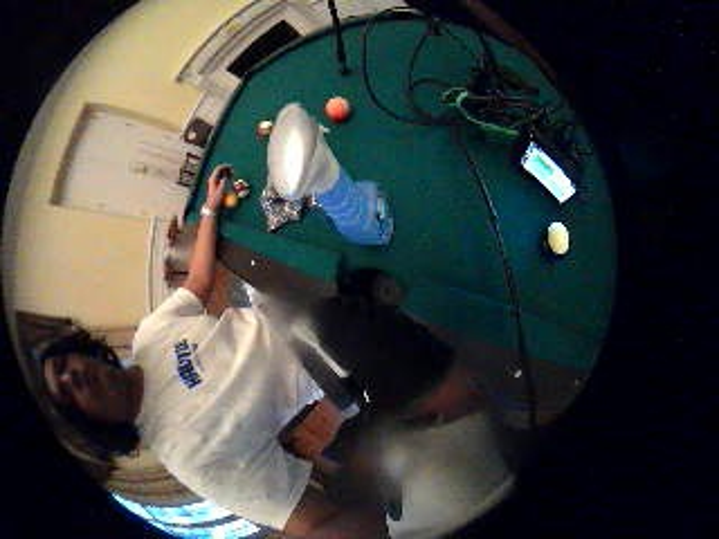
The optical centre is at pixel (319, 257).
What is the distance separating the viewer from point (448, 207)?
23.1 cm

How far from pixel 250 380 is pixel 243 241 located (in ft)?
1.212

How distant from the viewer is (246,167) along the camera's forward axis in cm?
58.4

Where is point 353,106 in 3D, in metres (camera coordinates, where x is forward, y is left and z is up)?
(0.338, -0.087, 0.376)

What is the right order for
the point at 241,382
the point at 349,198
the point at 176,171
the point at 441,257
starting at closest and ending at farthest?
the point at 349,198 < the point at 441,257 < the point at 241,382 < the point at 176,171

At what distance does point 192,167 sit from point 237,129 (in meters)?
2.342

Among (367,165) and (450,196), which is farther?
(367,165)

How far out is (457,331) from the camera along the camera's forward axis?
0.619 feet

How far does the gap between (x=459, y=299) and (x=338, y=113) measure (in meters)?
0.433

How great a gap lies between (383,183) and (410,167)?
5.8cm

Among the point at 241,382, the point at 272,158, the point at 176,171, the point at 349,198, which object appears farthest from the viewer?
the point at 176,171

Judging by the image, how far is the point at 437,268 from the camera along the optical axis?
0.783 feet

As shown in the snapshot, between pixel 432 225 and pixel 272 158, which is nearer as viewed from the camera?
pixel 272 158

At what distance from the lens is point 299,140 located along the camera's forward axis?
97 mm

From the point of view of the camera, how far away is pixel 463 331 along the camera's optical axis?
18.3 cm

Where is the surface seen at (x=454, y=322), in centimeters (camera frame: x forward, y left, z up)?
(19.3, -19.0, -9.1)

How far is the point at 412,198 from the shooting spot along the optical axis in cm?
26.6

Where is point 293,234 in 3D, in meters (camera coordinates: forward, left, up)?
(0.412, 0.061, 0.055)

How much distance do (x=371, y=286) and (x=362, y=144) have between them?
29.2cm

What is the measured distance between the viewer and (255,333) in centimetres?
46.1

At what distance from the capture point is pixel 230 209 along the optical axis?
613mm

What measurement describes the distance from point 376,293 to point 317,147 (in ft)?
0.797

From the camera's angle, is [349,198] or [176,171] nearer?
[349,198]
